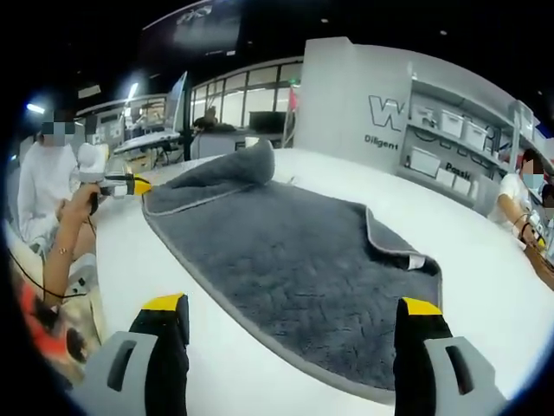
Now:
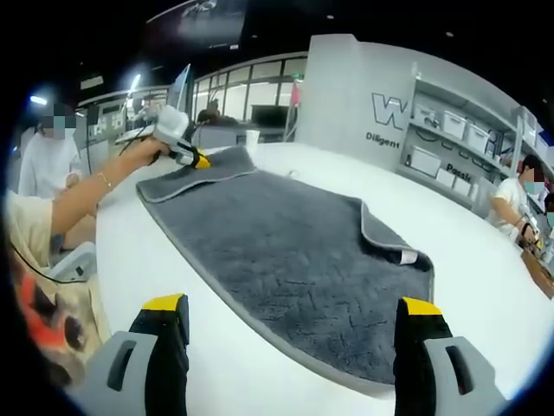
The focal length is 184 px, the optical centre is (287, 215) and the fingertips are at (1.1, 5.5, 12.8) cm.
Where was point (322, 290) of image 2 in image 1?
[332, 302]
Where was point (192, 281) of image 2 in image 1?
[198, 297]
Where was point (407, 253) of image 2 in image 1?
[414, 258]
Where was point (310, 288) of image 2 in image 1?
[319, 300]
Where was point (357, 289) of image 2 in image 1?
[367, 298]
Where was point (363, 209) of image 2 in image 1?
[368, 214]
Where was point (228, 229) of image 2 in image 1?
[233, 242]
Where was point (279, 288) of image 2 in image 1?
[288, 301]
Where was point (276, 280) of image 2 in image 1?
[285, 293]
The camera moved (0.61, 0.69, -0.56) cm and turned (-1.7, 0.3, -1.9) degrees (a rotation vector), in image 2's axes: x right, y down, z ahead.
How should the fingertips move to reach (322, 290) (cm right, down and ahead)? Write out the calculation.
In image 1: (332, 302)
Lens distortion: small
Corrected for the turn = (332, 302) rotated by (1.7, -0.3, 1.9) degrees = (328, 297)
Parallax in y = 297 - 290 = 7 px, too small to triangulate
Depth by eye ≈ 18.3 cm
Right of the camera ≈ 3.8 cm
Down from the camera ≈ 8.0 cm
Offset = (right, down, depth) - fingertips = (3.8, 8.0, 18.3) - (1.1, 5.5, 12.8) = (2.7, 2.5, 5.5) cm
Between the fingers? no
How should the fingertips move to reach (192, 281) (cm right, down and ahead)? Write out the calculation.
In image 1: (198, 297)
Lens distortion: too large to triangulate
Depth by eye ≈ 17.4 cm
Right of the camera ≈ -10.5 cm
Down from the camera ≈ 7.2 cm
Offset = (right, down, depth) - fingertips = (-10.5, 7.2, 17.4) - (1.1, 5.5, 12.8) = (-11.6, 1.7, 4.6) cm
Between the fingers? no
